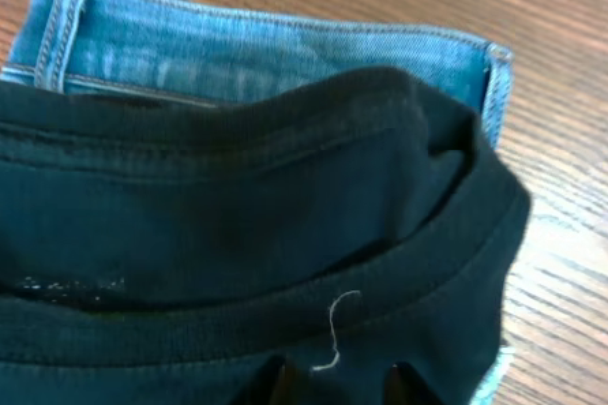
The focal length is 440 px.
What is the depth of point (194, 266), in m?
0.117
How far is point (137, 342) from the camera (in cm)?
10.9
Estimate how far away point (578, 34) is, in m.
0.212
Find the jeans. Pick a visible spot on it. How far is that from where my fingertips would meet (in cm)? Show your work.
Where the fingertips would meet: pixel (337, 379), depth ≈ 9.5 cm
Jeans: pixel (112, 38), depth ≈ 15.4 cm
Ahead = object depth - fingertip depth = 15.4 - 9.5 = 5.9 cm
Right of the fingertips ≈ -8.0 cm
Down from the fingertips ≈ -9.8 cm
Distance = √(ahead² + right² + down²) = √(5.9² + (-8.0)² + (-9.8)²) = 14.0 cm
